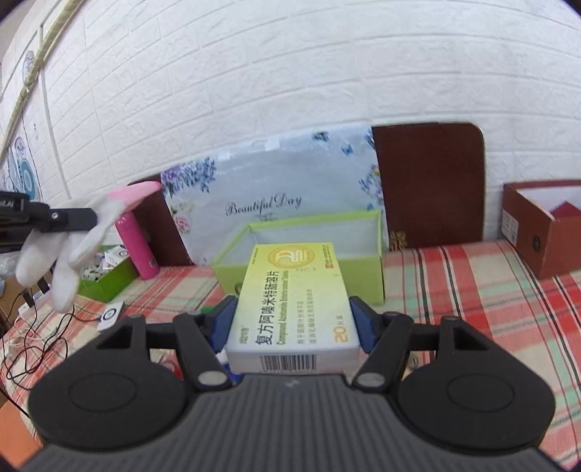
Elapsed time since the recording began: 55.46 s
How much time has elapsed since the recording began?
55.46 s
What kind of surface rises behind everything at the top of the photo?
A white brick wall
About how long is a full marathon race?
A marathon is about 42.2 kilometres long.
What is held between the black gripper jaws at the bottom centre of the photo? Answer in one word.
Box
How far apart are the yellow medicine box at (296, 301) and the spot at pixel (104, 49) in real space, point to point, in cm? Number only.
82.9
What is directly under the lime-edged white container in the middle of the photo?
A patterned cloth
